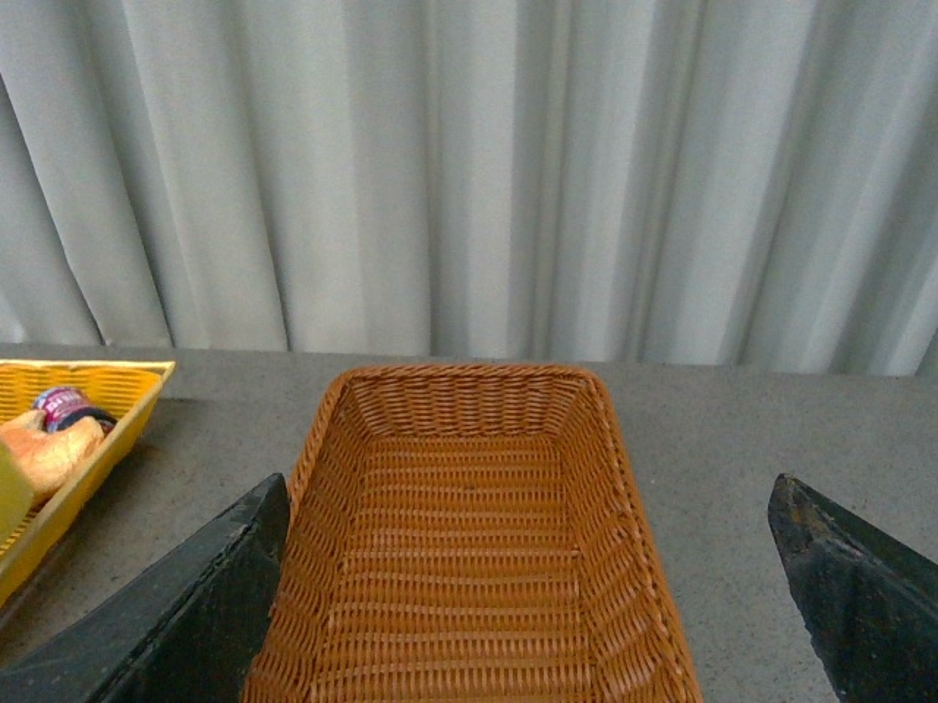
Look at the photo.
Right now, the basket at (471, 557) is 344mm from the gripper tips.
